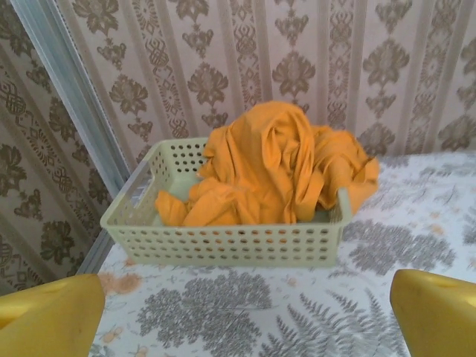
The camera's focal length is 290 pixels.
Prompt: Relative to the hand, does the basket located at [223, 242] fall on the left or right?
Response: left

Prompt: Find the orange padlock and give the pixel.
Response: This photo doesn't show any orange padlock.

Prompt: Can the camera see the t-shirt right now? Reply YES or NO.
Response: YES

